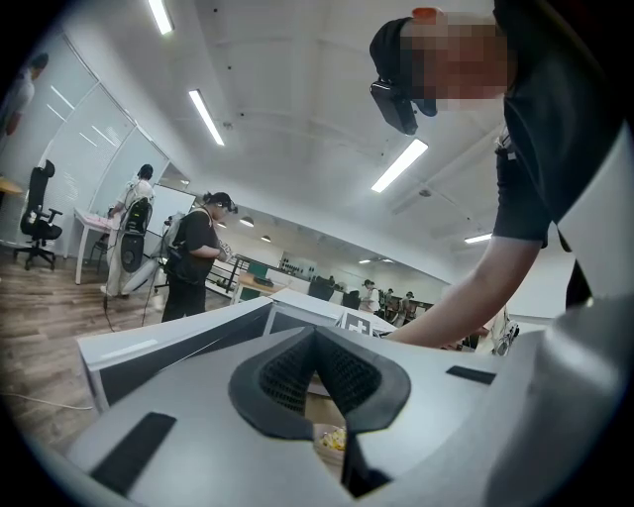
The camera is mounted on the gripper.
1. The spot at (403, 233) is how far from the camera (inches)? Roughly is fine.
149 inches
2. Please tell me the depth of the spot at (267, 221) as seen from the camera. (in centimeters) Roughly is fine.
533 centimeters
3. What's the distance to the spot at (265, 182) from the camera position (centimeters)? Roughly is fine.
344 centimeters
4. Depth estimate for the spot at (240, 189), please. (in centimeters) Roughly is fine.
332 centimeters
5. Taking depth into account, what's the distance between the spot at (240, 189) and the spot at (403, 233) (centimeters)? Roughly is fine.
444 centimeters
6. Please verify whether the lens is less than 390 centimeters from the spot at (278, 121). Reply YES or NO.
YES
